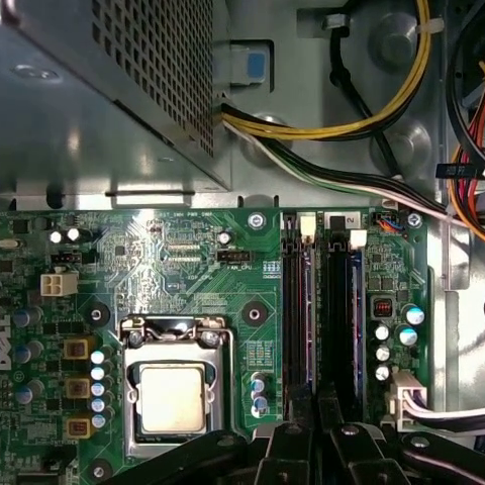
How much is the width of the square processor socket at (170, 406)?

about 1.2in

